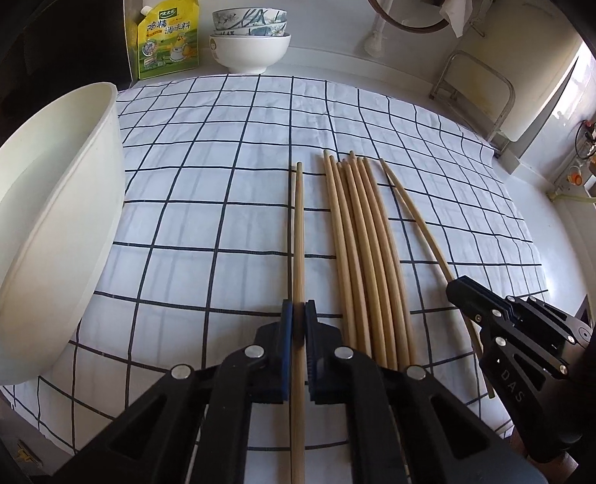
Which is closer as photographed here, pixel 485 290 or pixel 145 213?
pixel 485 290

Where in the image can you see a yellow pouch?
(167,37)

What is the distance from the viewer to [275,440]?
0.089 meters

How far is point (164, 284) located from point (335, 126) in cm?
23.4

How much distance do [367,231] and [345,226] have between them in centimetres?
1.7

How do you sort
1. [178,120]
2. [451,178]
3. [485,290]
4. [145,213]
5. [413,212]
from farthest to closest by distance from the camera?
[451,178] > [178,120] > [413,212] > [145,213] > [485,290]

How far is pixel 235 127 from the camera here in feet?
0.707

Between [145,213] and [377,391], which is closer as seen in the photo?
[377,391]

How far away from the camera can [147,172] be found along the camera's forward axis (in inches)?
6.71

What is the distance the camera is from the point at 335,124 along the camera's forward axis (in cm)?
24.8

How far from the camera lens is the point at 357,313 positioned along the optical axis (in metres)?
0.131

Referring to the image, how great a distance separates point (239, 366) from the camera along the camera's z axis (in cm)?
6.7

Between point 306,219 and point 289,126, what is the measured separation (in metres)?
0.126

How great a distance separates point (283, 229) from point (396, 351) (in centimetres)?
10.8

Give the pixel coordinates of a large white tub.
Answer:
[69,221]

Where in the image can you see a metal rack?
[512,93]

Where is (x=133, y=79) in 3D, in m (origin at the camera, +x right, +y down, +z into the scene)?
(-0.311, -0.313, 0.280)

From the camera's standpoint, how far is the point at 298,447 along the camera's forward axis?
0.085 meters

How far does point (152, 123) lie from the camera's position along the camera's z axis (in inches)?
8.28

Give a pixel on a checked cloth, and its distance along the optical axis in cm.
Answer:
(222, 183), 17.3 cm

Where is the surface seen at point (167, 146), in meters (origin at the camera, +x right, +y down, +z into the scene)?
(-0.127, -0.094, 0.190)

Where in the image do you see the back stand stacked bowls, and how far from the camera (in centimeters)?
(251, 49), 25.3 centimeters
